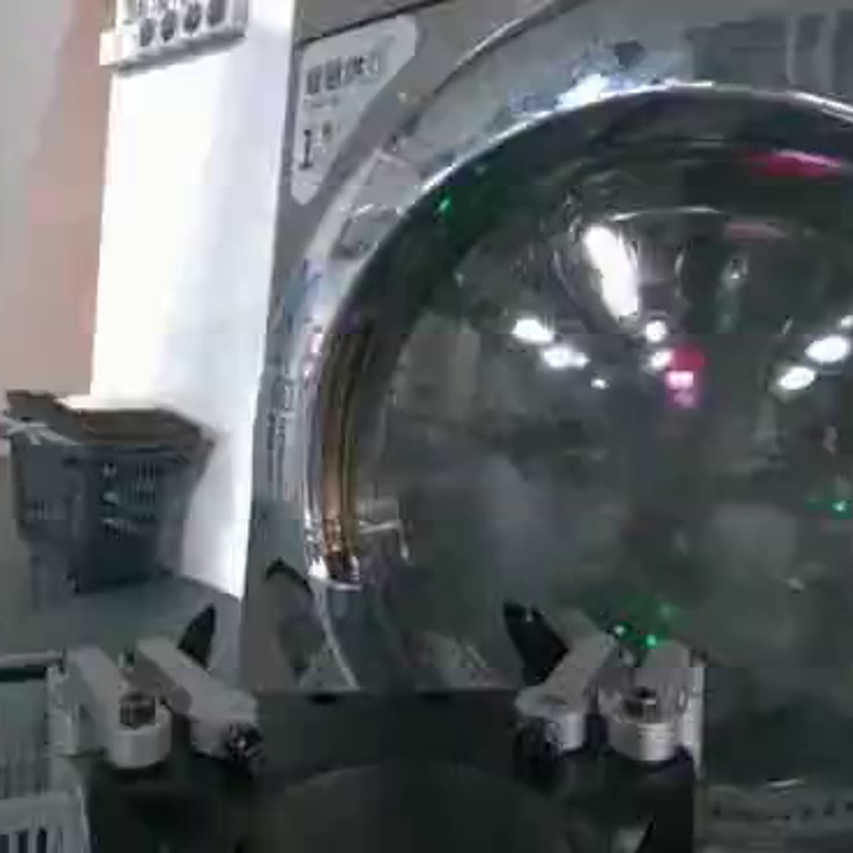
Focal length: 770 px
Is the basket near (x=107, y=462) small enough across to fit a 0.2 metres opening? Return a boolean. False
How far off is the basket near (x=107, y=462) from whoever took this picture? 167.0 centimetres
